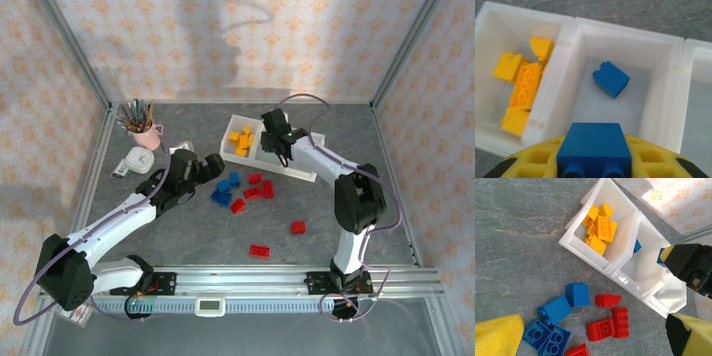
I'm aiming for the blue legos @ 554,309: left or right from here?
=> left
How far away from the viewer does the blue legos @ 554,309 sit? Give it in cm.
=> 22.4
